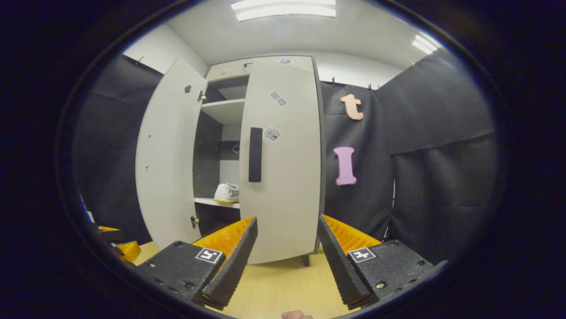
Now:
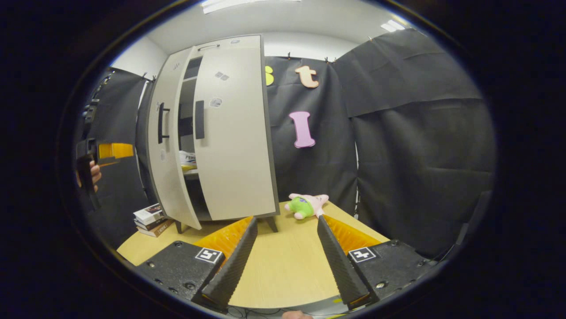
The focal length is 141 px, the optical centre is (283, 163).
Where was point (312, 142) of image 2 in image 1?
[353, 180]
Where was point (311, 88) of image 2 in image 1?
[356, 121]
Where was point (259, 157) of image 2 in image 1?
[310, 203]
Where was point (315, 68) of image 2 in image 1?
[360, 97]
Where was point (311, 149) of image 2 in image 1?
[352, 187]
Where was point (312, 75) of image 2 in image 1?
[357, 105]
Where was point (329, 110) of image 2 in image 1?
[373, 145]
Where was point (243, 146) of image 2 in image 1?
[295, 190]
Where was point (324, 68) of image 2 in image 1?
[368, 97]
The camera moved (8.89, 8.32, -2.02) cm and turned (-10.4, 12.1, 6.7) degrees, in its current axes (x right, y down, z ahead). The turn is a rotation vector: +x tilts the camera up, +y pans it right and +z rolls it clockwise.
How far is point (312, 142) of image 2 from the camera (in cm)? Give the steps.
Same point in image 1: (353, 180)
Lens distortion: too large to triangulate
Depth: about 104.6 cm
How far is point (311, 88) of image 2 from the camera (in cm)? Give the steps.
Same point in image 1: (356, 121)
Lens distortion: too large to triangulate
Depth: about 102.6 cm
